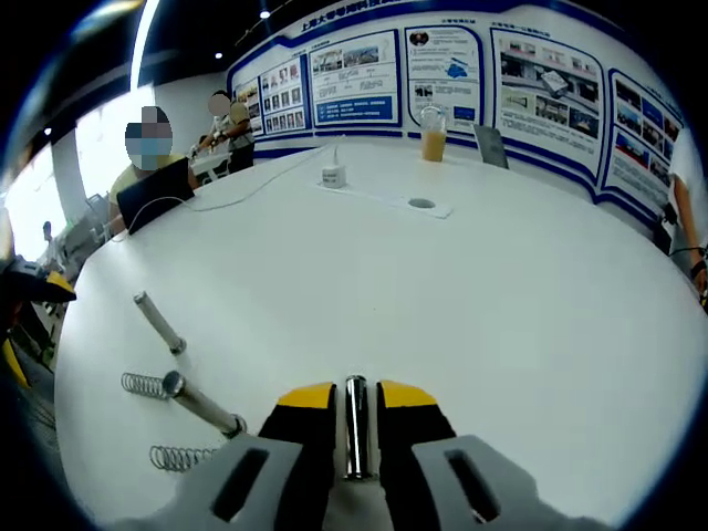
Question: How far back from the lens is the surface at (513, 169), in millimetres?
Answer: 1432 millimetres

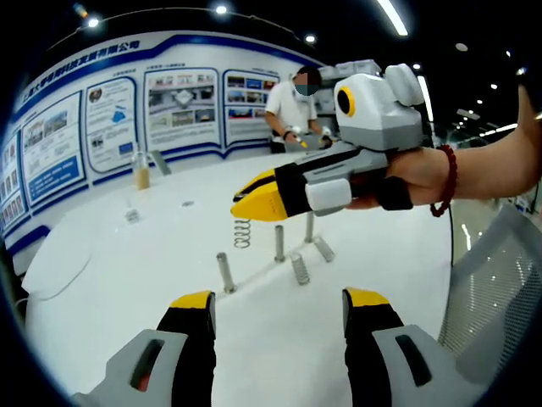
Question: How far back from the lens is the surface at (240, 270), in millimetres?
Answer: 245 millimetres

